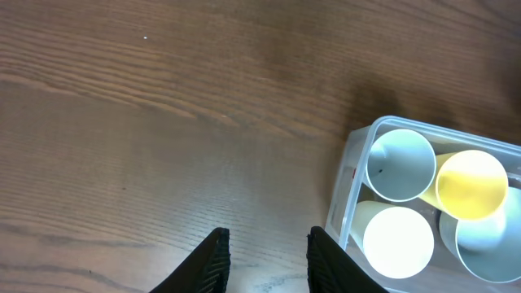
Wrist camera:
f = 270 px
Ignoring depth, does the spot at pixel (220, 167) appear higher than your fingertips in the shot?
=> Yes
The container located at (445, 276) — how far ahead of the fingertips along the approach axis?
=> 18.6 centimeters
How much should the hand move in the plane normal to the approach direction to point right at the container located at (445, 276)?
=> Right by 26.4 centimeters / down by 26.1 centimeters
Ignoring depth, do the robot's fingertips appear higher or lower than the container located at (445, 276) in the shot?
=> Higher
